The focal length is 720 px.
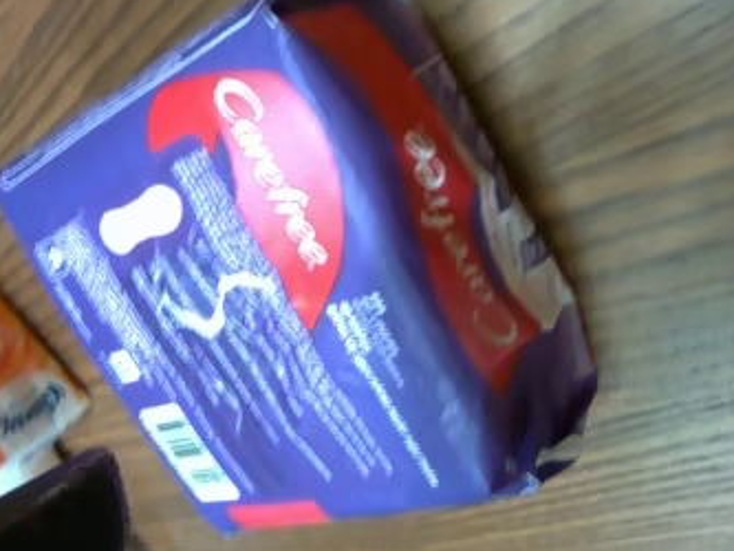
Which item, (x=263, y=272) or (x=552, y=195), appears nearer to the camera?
(x=263, y=272)

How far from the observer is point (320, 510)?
0.166m

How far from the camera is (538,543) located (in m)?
0.235

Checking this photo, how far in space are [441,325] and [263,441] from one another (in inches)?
2.13

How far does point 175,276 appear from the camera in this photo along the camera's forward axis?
15.3 cm

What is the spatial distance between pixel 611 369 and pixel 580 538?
6.6cm

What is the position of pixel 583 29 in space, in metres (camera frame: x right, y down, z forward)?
(0.049, -0.056, 0.155)

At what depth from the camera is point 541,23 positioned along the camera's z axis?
0.524ft

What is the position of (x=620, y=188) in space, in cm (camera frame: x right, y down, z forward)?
(6.2, -2.1, 16.8)

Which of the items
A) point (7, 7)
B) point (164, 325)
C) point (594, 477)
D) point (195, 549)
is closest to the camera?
point (164, 325)

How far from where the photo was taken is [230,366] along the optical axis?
0.157m

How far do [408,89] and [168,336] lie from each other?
75mm

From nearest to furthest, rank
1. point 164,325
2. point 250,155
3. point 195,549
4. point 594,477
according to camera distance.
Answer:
1. point 250,155
2. point 164,325
3. point 594,477
4. point 195,549

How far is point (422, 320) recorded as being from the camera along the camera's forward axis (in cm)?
13.2

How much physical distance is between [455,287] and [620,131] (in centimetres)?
6.1

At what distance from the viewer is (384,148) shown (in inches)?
5.15

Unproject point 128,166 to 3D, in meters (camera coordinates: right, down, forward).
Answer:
(-0.047, -0.022, 0.148)

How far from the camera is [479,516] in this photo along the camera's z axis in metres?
0.243

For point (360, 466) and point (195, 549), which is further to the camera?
point (195, 549)

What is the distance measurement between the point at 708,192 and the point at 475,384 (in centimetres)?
7.4

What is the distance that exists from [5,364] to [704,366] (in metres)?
0.266

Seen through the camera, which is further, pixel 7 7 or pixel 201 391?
pixel 7 7

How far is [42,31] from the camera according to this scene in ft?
0.795
